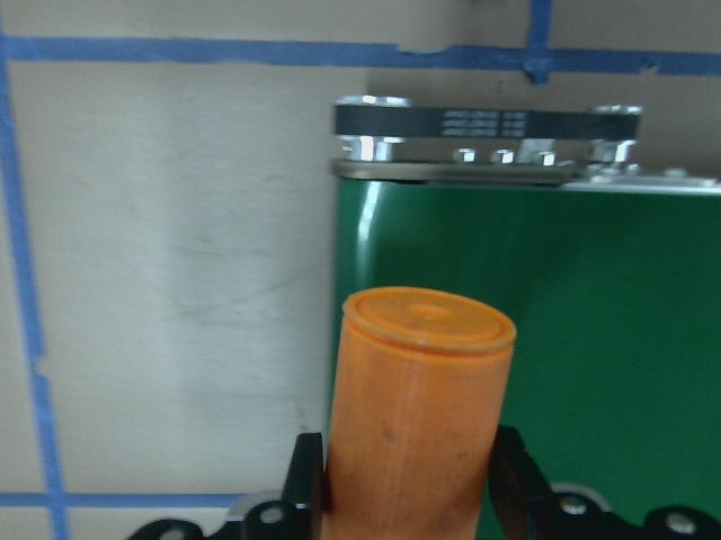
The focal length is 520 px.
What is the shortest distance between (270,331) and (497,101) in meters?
0.157

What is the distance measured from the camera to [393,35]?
23.0 cm

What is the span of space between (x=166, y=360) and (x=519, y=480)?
0.205 metres

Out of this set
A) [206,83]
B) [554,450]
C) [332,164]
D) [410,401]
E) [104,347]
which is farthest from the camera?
[104,347]

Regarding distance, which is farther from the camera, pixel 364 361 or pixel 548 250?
pixel 548 250

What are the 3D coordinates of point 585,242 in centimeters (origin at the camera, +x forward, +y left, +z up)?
(18.5, -7.8, 1.1)

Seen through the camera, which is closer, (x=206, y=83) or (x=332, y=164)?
(x=332, y=164)

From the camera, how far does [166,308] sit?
26.3 centimetres

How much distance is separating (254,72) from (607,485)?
23.1cm

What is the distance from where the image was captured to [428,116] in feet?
0.582

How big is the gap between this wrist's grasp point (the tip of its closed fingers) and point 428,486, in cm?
3.4

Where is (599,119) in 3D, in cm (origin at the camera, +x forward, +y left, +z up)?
(20.0, -9.0, 5.8)

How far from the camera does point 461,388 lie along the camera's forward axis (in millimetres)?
125

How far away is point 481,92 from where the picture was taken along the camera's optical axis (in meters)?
0.238

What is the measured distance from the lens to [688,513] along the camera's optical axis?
0.343 ft

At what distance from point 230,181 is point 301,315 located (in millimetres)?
75

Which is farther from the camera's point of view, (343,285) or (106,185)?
(106,185)

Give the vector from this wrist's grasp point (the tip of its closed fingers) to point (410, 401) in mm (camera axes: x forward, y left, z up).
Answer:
(-36, 1, 27)

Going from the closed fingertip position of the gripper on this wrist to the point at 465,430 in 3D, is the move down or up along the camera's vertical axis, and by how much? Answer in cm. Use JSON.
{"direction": "up", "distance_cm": 1.9}

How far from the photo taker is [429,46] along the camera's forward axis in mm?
232

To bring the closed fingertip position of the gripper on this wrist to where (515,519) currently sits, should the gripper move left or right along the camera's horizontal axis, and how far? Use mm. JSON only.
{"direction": "right", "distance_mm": 21}

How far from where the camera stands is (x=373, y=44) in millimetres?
231

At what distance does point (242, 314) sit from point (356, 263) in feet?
0.339

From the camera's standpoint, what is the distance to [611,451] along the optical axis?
0.682 feet

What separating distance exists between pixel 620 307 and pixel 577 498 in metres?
0.101

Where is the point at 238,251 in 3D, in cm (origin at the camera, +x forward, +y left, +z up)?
(25.6, 6.1, 1.0)

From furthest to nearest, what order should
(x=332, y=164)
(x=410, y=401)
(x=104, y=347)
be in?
1. (x=104, y=347)
2. (x=332, y=164)
3. (x=410, y=401)
